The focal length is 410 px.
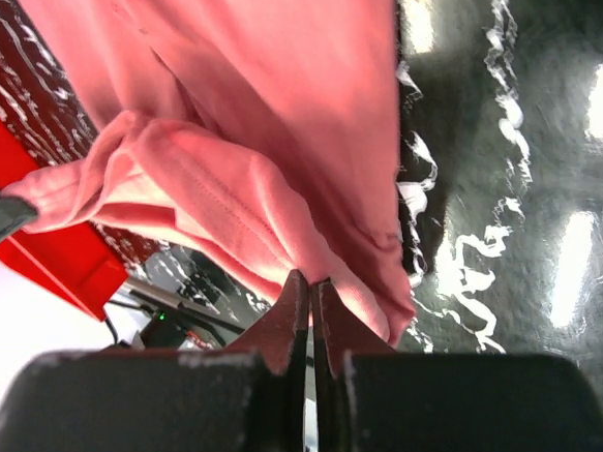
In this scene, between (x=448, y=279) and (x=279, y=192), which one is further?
(x=448, y=279)

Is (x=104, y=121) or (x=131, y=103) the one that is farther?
(x=104, y=121)

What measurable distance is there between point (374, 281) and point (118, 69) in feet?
0.606

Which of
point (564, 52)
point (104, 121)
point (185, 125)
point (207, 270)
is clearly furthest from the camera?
point (207, 270)

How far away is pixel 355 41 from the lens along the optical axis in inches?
5.85

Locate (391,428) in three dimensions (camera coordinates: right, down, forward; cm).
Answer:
(0.8, 1.8, 3.5)

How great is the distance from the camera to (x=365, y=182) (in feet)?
0.625

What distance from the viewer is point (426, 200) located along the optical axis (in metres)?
0.195

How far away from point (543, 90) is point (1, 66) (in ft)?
1.316

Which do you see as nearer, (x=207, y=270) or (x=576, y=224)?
(x=576, y=224)

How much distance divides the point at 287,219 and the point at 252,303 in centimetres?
28.4

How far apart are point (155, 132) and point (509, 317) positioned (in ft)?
0.687

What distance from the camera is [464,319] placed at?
0.816 feet

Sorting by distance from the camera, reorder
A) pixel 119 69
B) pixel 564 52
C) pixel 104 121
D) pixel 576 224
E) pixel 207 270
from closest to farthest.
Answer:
1. pixel 564 52
2. pixel 576 224
3. pixel 119 69
4. pixel 104 121
5. pixel 207 270

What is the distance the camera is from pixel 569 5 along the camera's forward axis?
0.368 feet

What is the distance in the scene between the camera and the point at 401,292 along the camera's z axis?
0.233 metres

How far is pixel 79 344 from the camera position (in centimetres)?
85.4

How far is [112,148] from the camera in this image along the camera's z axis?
208mm

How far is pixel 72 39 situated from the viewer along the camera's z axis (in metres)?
0.239

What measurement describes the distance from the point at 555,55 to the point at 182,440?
14.5 centimetres

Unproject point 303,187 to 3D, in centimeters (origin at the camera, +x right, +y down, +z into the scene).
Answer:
(0.1, -2.0, 21.3)

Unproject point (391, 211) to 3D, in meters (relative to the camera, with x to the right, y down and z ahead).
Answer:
(0.044, -0.007, 0.197)

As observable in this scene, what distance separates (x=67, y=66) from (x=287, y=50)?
0.176m
